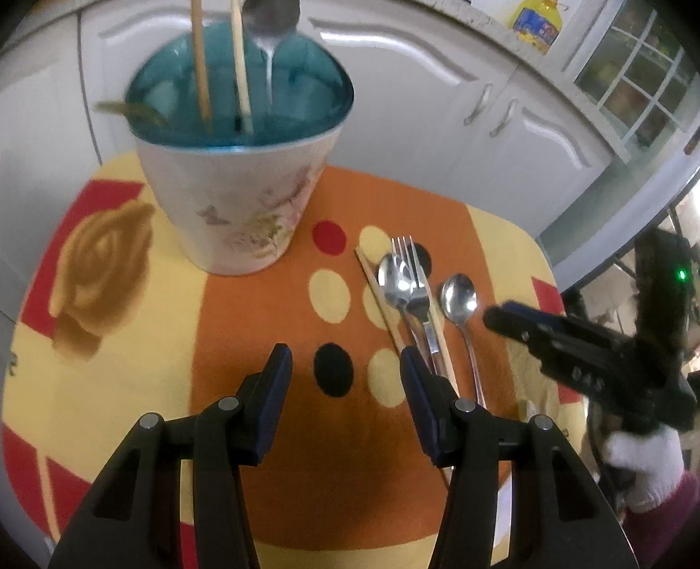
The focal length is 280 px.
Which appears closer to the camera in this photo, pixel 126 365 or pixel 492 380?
pixel 126 365

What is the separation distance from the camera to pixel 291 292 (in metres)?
0.190

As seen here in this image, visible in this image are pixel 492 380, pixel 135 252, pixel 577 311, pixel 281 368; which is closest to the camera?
pixel 281 368

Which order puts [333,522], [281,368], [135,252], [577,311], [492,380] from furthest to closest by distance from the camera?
[577,311] → [492,380] → [135,252] → [333,522] → [281,368]

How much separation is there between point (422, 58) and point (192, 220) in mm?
480

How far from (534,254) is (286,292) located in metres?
0.337

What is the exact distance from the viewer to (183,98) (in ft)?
0.391

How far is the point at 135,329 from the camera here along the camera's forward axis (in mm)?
140

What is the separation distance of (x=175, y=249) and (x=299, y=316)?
0.356ft

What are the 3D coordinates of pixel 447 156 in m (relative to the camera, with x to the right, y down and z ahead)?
(0.217, -0.285, 0.543)

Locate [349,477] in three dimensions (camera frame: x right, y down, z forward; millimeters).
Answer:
(0, 117, 138)

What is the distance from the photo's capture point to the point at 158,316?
0.150m

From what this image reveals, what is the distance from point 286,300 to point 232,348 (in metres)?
0.050

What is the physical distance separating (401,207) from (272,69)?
182mm

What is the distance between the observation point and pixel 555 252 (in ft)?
2.449

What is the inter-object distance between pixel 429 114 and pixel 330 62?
1.386 ft

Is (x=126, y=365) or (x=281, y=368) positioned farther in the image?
(x=126, y=365)

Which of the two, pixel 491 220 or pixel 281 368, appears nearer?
pixel 281 368

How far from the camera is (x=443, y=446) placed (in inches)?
2.51

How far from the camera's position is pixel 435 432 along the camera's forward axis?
0.069 m

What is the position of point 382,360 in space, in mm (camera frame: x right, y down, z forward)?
(22, 52, 184)

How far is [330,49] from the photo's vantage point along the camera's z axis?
345 millimetres

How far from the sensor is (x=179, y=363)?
141 mm
